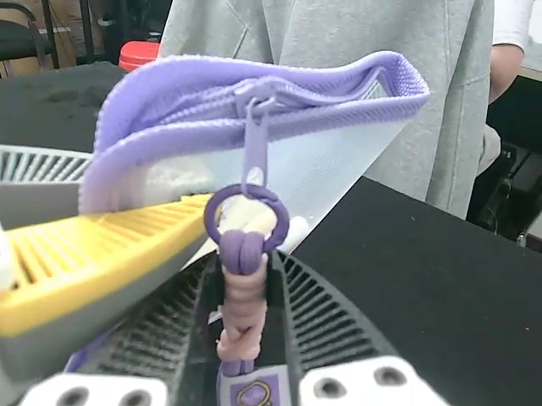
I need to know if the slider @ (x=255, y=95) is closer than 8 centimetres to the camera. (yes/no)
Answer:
no
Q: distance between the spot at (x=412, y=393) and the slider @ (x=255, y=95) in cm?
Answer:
9.0 centimetres
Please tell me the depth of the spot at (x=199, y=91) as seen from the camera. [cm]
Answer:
12.2 centimetres
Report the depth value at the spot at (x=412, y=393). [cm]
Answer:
7.3 centimetres
